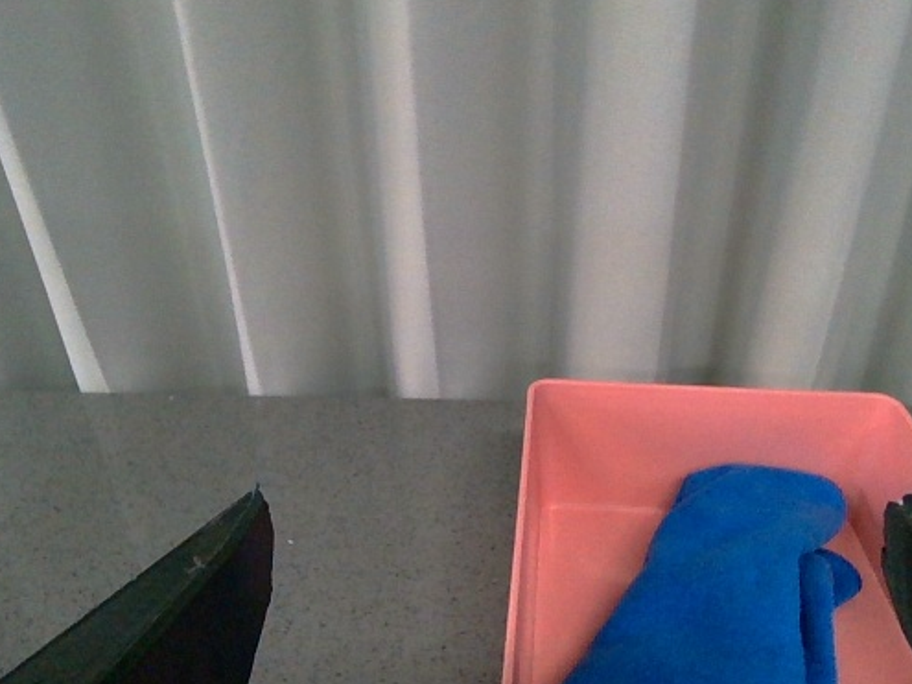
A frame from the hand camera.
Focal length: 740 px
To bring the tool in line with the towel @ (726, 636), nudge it right.
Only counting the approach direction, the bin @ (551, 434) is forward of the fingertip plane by 344 millimetres.
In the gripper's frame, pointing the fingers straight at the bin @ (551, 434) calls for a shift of 24 millimetres to the right and 242 millimetres down.
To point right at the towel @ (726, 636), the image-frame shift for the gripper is down.
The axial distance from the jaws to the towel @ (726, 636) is 179 millimetres.
